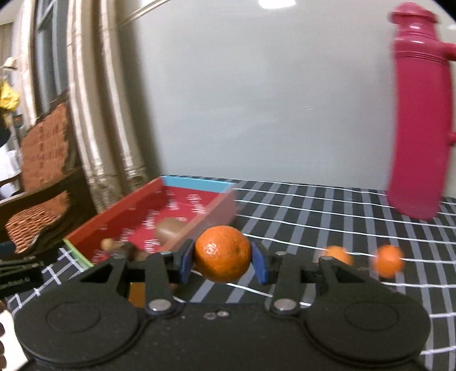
<question>I'm wondering whether the orange at pixel x=222, y=254 is less wide than 50 mm.</question>
<answer>yep</answer>
<question>Would you say the orange at pixel x=222, y=254 or the tangerine at pixel x=338, y=251 is farther from the camera?</question>
<answer>the tangerine</answer>
